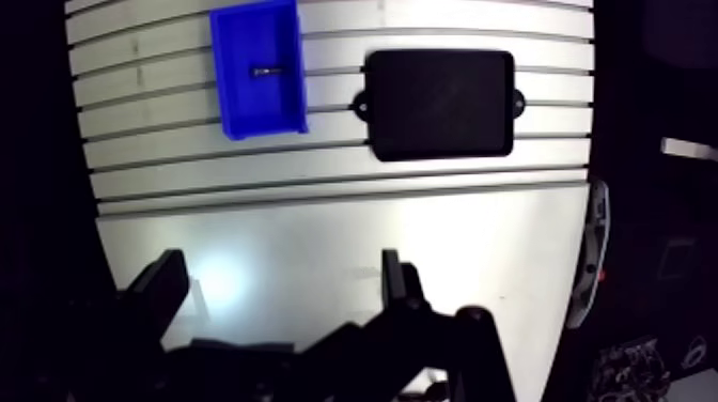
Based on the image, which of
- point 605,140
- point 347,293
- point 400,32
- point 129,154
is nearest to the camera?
point 400,32

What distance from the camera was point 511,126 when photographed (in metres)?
0.54

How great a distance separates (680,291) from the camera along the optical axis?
6.278 ft

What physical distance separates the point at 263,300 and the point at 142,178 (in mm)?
268

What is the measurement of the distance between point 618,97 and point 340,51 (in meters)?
1.53

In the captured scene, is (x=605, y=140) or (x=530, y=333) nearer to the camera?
(x=530, y=333)

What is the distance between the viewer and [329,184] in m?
0.58

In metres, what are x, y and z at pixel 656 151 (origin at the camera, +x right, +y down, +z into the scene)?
(1.472, -0.297, 1.585)

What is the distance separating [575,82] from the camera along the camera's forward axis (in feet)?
1.74

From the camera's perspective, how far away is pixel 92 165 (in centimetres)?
53.9

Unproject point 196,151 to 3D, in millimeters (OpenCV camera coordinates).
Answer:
(-224, -86, 545)

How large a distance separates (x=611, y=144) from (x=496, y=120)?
1.39 meters

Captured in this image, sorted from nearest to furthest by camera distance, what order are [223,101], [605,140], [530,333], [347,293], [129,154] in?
[223,101]
[129,154]
[347,293]
[530,333]
[605,140]

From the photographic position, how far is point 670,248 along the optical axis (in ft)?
5.89

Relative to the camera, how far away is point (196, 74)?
0.51 meters

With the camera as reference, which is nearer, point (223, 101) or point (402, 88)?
point (223, 101)

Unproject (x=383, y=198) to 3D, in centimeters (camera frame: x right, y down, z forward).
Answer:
(4.0, -1.9, 57.6)

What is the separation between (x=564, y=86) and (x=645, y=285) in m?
1.98

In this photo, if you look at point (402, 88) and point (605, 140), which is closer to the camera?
point (402, 88)

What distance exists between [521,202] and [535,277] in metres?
0.14

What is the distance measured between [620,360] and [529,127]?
210.6cm

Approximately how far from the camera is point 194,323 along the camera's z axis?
0.64 metres

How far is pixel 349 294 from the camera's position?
2.074 feet
